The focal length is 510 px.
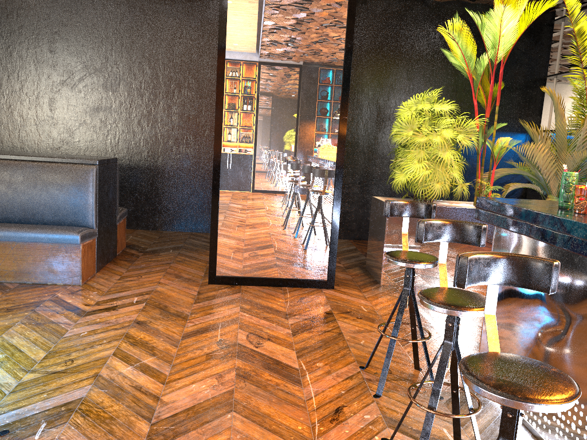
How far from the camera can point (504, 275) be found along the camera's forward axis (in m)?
1.65

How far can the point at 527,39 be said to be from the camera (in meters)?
7.65

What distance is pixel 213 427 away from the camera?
8.28 feet

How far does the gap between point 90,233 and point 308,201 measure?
6.94ft

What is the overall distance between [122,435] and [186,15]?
623cm

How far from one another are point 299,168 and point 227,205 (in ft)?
2.56

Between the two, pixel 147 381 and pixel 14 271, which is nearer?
pixel 147 381

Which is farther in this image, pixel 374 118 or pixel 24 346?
pixel 374 118

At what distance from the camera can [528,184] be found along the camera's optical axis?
18.4ft

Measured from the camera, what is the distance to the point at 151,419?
2.56 m

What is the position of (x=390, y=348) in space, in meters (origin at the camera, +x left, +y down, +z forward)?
(-0.57, 0.76, 3.00)

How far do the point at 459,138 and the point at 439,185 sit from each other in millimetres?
503

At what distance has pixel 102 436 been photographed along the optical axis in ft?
7.83

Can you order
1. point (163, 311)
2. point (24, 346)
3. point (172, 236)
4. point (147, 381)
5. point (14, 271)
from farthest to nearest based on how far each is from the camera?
1. point (172, 236)
2. point (14, 271)
3. point (163, 311)
4. point (24, 346)
5. point (147, 381)

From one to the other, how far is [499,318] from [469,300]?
1.06 meters

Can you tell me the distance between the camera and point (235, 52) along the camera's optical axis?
4704mm

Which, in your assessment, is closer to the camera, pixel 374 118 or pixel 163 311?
pixel 163 311

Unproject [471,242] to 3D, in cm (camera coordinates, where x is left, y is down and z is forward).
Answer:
(-83, 11, 236)

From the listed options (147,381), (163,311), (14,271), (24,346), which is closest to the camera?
(147,381)

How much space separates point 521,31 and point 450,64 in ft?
7.84

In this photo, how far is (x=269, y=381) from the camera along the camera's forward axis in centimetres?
304

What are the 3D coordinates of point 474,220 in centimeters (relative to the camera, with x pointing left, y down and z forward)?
(-191, 0, 536)

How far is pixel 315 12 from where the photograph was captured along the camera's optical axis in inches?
185
